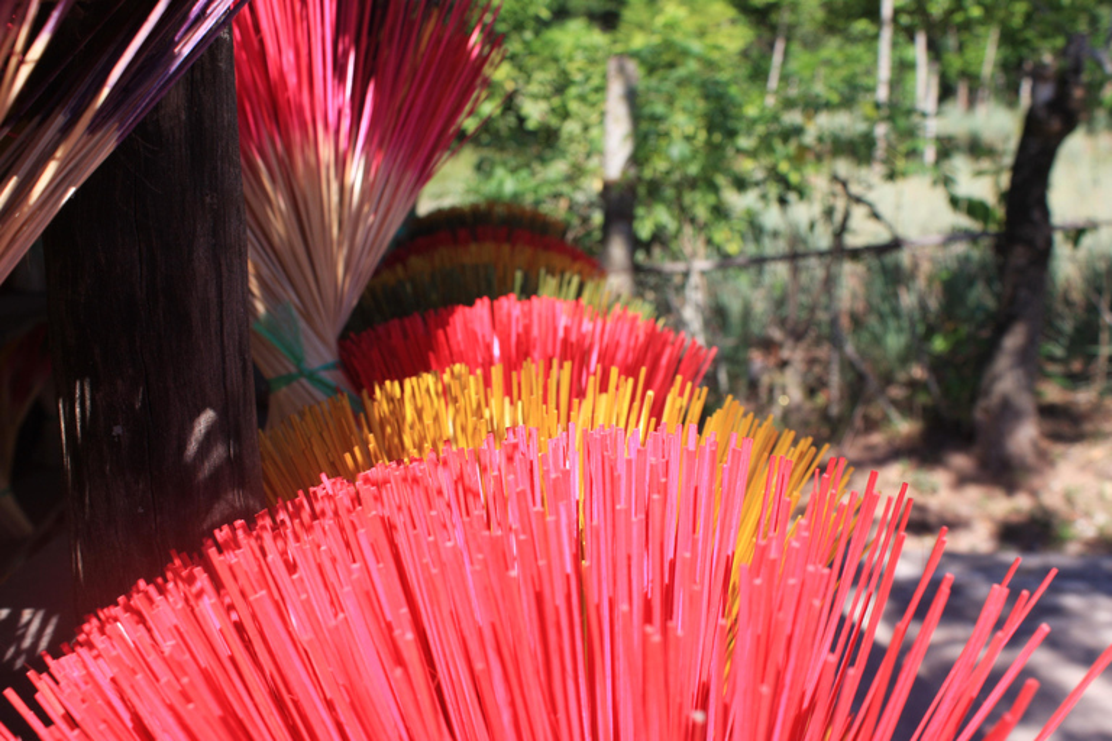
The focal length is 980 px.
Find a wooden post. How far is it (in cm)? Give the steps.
Position in the image: (157, 339)
Opposite edges: (113, 599), (226, 31)
Apparent span = √((226 - 113)² + (599 - 31)²) = 579 px
Real span ≈ 34.0 cm
Distance from the camera = focal length · real span / apparent span = 980 · 34.0 / 579 = 57.5 cm
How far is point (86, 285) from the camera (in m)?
0.557
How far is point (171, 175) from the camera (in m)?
0.563
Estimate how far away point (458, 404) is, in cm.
63.7
